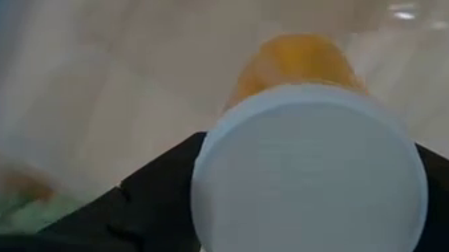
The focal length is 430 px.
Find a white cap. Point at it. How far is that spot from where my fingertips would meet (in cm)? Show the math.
Where the fingertips would meet: pixel (302, 158), depth ~ 11.0 cm
White cap: pixel (310, 183), depth ~ 7.6 cm
Ahead = object depth - fingertip depth = 7.6 - 11.0 = -3.4 cm
Right of the fingertips ~ -0.2 cm
Down from the fingertips ~ -0.1 cm
Straight-line distance = sqrt(ahead**2 + right**2 + down**2) = sqrt((-3.4)**2 + (-0.2)**2 + (-0.1)**2) = 3.4 cm
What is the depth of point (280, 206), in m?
0.078
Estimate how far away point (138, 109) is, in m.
0.228
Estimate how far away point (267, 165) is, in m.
0.076
